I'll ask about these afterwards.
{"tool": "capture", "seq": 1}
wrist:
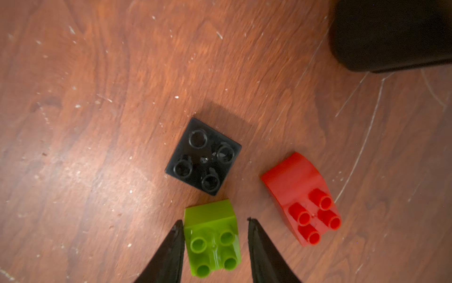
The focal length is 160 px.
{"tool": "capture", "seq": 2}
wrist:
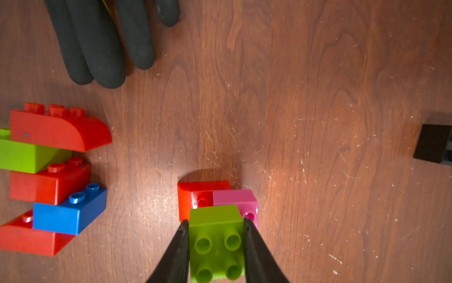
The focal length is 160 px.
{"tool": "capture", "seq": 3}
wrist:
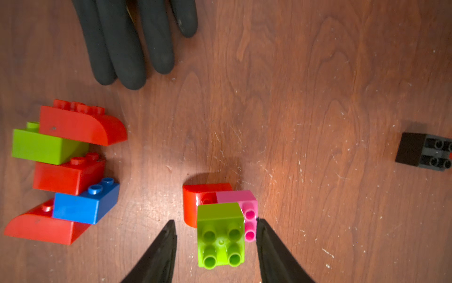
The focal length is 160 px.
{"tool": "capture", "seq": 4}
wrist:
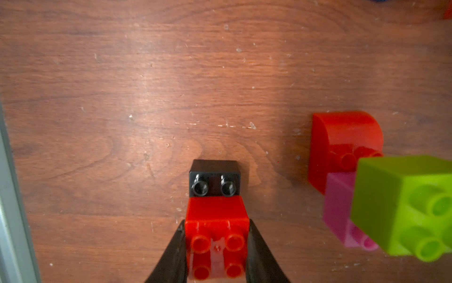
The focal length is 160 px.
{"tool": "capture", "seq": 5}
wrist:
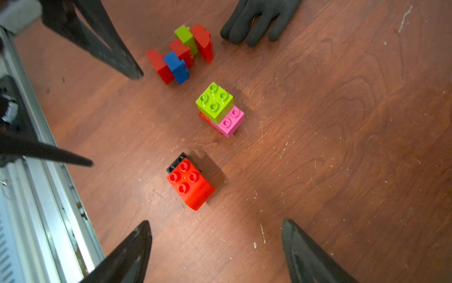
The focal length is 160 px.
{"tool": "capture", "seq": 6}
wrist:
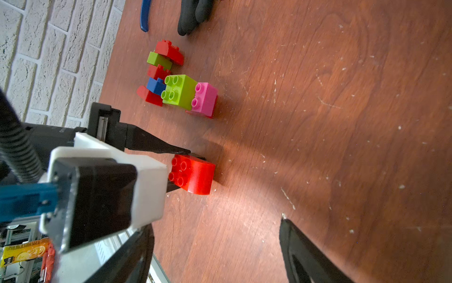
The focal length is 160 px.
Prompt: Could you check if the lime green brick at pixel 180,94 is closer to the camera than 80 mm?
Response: no

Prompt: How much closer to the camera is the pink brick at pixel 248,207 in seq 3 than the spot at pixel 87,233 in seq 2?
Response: 23 mm

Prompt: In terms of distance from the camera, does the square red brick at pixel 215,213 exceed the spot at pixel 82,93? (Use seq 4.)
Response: no

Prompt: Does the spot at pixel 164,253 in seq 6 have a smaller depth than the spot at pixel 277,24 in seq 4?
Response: no

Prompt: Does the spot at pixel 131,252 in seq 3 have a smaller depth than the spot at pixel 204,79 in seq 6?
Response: yes

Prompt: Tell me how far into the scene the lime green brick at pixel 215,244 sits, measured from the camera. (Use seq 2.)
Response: about 83 mm

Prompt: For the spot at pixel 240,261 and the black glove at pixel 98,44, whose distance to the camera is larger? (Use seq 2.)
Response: the black glove at pixel 98,44

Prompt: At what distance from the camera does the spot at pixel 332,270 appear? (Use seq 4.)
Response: about 139 mm

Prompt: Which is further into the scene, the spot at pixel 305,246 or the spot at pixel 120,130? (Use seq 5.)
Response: the spot at pixel 120,130

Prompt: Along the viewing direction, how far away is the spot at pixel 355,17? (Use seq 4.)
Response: about 93 mm

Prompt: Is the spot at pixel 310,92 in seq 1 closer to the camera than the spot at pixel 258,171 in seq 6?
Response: yes

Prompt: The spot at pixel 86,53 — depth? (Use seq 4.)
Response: about 98 mm

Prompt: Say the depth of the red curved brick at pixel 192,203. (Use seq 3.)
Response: about 141 mm

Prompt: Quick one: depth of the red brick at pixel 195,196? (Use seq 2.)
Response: about 131 mm

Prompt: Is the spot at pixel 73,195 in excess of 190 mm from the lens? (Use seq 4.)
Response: no

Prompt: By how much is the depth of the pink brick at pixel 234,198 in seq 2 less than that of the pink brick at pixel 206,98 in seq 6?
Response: 53 mm

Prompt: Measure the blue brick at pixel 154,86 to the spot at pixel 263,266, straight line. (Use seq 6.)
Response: about 262 mm

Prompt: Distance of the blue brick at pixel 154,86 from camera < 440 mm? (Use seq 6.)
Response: yes

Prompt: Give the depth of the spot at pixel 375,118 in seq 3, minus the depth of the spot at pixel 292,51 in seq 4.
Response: 80 mm

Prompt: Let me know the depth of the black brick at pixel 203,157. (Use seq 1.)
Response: about 86 mm

